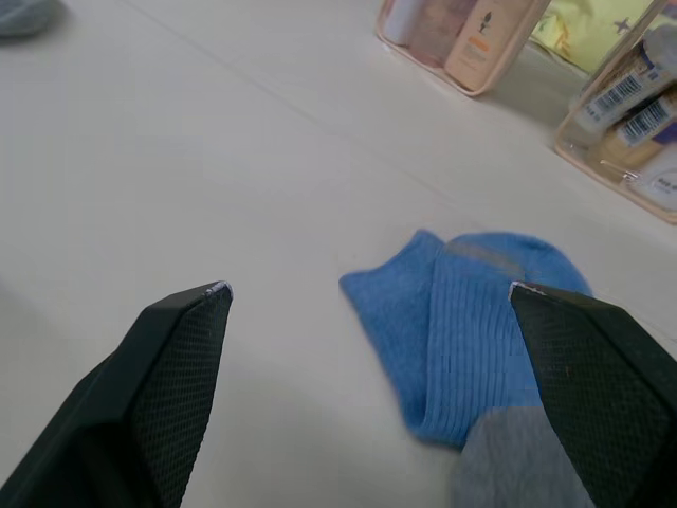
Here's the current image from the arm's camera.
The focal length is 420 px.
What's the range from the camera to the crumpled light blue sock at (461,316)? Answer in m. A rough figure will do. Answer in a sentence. In camera coordinates, the crumpled light blue sock at (461,316) has a depth of 0.18 metres.
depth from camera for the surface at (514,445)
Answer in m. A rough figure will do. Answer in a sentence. By my estimate, the surface at (514,445) is 0.15 metres from the camera.
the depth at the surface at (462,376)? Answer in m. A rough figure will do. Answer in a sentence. From where the picture was taken, the surface at (462,376) is about 0.16 metres away.
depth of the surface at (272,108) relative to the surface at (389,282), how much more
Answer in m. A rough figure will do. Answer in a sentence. The difference in camera distance, the surface at (272,108) minus the surface at (389,282), is 0.07 metres.
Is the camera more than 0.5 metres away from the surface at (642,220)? No
